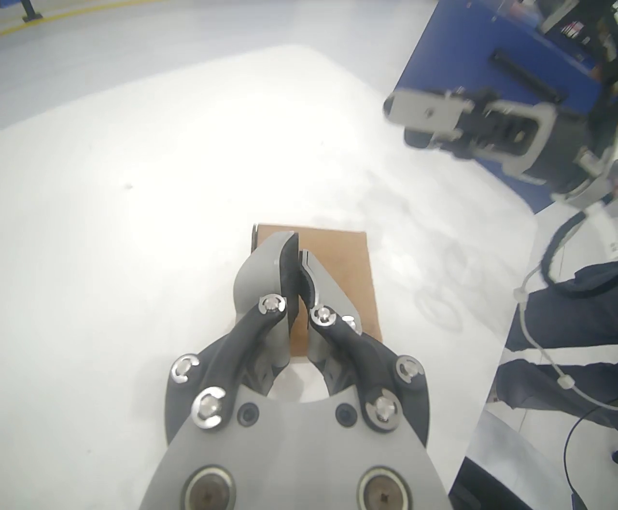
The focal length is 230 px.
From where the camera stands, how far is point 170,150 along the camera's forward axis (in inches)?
11.26

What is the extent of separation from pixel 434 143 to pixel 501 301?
22.8cm

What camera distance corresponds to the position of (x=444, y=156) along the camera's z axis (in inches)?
15.55

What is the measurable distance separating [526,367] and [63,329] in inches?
43.52

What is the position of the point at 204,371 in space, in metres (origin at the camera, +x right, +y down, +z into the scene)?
(-0.031, 0.038, 0.073)

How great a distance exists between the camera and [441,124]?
15.2cm

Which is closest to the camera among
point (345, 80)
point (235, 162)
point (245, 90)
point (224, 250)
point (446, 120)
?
point (446, 120)

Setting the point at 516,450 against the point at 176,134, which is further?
the point at 516,450

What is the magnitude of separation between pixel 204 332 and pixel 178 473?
0.159 meters

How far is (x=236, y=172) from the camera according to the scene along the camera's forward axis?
28.8cm

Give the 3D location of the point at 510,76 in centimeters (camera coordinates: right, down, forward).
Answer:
(34.9, -29.5, 34.5)

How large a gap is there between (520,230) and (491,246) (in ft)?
0.306

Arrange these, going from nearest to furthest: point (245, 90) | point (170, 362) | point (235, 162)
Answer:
point (170, 362) < point (235, 162) < point (245, 90)

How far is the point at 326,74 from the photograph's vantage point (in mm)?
436

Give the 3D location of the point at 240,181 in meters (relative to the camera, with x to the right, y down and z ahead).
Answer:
(-0.073, -0.090, 0.282)

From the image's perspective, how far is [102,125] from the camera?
0.942ft

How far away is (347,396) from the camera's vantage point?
6.4 centimetres

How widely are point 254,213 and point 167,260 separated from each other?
102 millimetres

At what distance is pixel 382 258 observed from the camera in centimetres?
26.8

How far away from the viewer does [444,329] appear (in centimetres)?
24.2

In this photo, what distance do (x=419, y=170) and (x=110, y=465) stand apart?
47.6cm

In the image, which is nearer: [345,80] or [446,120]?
[446,120]
